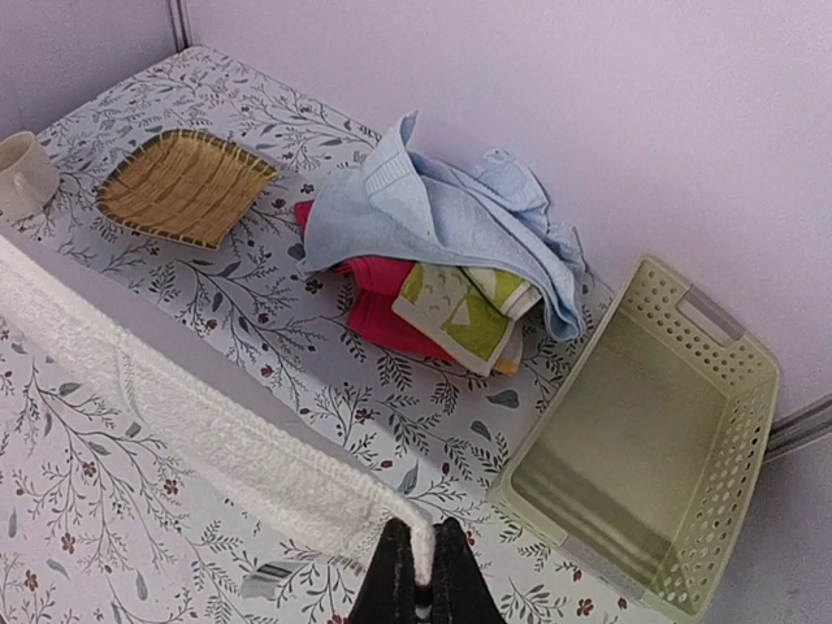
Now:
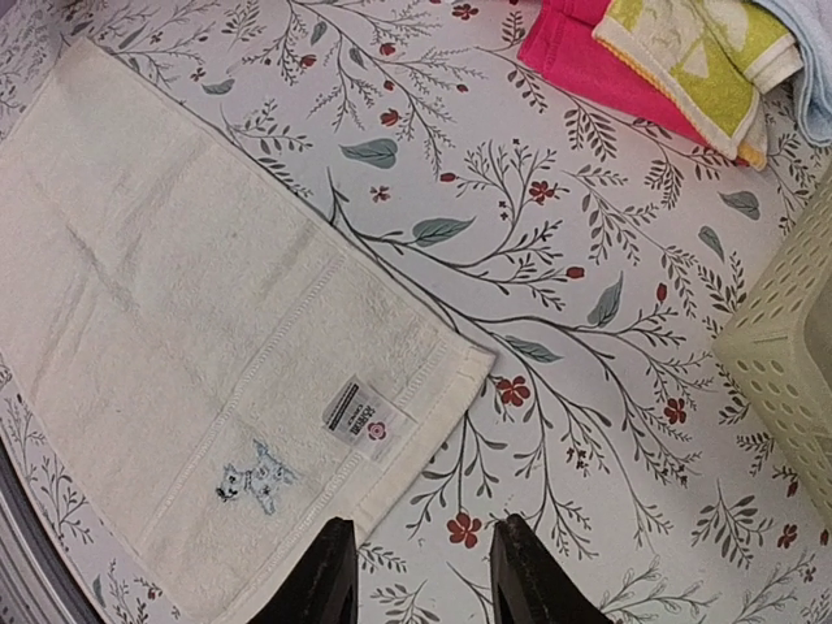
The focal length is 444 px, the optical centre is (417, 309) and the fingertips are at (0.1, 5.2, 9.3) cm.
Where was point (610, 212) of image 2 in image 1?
[407, 423]
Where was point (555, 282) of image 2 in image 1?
[374, 471]
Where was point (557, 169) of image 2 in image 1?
[372, 400]
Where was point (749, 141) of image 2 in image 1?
[505, 357]
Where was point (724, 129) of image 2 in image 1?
[482, 356]
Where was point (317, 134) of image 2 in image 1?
[223, 382]
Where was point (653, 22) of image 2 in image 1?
[429, 295]
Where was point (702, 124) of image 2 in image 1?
[464, 357]
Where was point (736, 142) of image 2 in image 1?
[491, 364]
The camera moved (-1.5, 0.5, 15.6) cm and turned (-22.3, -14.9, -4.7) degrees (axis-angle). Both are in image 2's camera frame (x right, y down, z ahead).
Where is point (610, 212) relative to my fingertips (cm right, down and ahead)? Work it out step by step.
Same point in image 1: (407, 423)
Lens distortion: too large to triangulate
Depth by eye ≈ 22.1 cm
Right of the camera ≈ 10.4 cm
Down from the camera ≈ -5.2 cm
Offset = (right, down, depth) - fingertips = (10.4, -5.2, 22.1) - (0.1, 5.2, 9.3) = (10.3, -10.4, 12.8) cm
Between the fingers? no
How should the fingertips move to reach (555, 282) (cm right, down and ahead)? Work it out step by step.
Same point in image 1: (374, 471)
Lens distortion: too large to triangulate
Depth by eye ≈ 21.8 cm
Right of the camera ≈ 7.0 cm
Down from the camera ≈ -1.4 cm
Offset = (right, down, depth) - fingertips = (7.0, -1.4, 21.8) - (0.1, 5.2, 9.3) = (6.9, -6.6, 12.5) cm
Between the fingers? no
